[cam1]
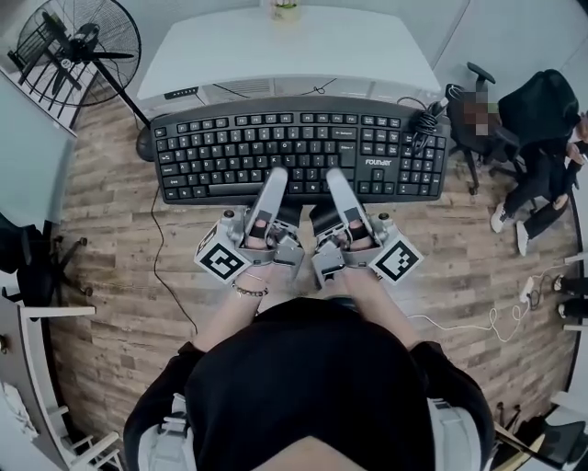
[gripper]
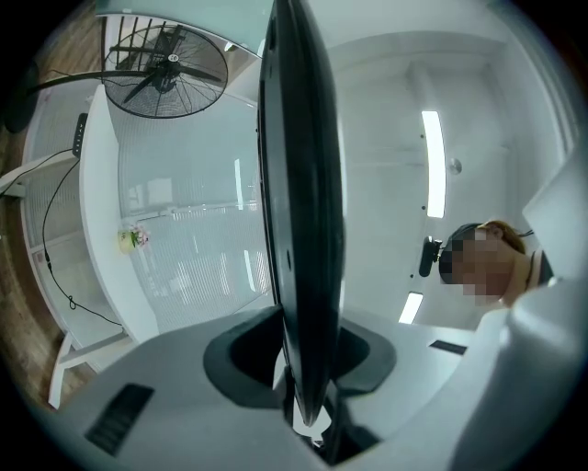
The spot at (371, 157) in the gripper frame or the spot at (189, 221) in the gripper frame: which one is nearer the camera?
the spot at (189, 221) in the gripper frame

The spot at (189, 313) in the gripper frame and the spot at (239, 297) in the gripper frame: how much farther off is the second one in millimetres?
approximately 441 millimeters

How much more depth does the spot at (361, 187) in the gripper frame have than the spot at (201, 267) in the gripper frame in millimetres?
approximately 812 millimeters

